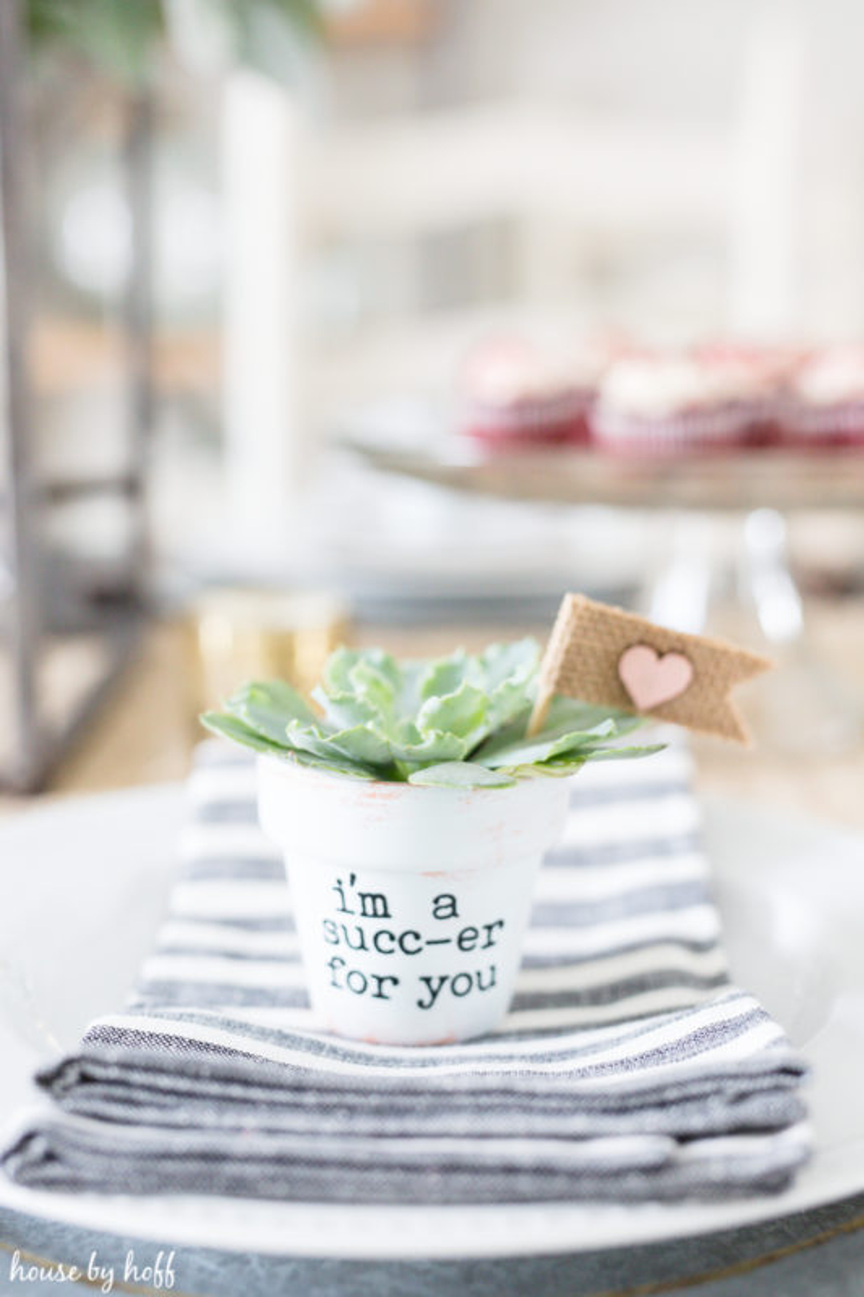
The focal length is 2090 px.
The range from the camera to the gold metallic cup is 772 mm.
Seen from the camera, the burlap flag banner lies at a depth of 453 mm.
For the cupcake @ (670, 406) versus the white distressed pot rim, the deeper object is the cupcake.
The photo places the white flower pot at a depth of 440 mm.
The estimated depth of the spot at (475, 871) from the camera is 439 mm.
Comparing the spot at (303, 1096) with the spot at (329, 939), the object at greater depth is the spot at (329, 939).
